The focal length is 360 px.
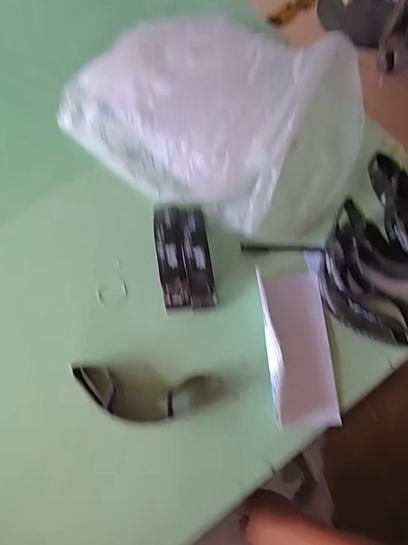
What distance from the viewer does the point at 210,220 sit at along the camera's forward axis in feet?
1.803

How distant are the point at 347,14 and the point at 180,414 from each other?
5.841 ft

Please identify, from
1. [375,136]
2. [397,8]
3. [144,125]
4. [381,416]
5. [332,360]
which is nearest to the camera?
[332,360]

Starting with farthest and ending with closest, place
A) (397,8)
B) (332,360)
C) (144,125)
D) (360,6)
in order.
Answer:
(360,6), (397,8), (144,125), (332,360)

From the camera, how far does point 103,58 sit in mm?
566

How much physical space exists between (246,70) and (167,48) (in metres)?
0.134

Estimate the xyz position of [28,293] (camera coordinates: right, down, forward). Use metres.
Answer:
(-0.285, 0.035, 0.577)

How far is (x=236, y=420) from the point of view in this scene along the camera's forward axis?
0.470 m

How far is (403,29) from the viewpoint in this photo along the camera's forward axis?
130.7 cm

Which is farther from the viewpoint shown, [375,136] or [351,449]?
[351,449]

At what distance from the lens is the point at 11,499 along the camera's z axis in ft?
1.637

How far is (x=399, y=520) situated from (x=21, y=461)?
1.024 metres

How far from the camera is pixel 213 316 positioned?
504 mm

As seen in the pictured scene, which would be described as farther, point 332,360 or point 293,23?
point 293,23

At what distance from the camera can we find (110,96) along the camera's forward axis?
552mm

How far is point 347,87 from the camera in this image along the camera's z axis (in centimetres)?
53.4

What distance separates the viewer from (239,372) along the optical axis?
0.486 meters

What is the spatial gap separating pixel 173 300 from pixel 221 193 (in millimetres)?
167

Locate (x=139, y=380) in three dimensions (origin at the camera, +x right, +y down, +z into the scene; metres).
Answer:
(-0.084, 0.141, 0.466)

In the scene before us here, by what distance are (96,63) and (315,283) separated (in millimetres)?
488

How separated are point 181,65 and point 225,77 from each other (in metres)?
0.071

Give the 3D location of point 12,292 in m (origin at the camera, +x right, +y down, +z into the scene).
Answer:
(-0.302, 0.032, 0.563)

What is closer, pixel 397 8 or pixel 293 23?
pixel 397 8
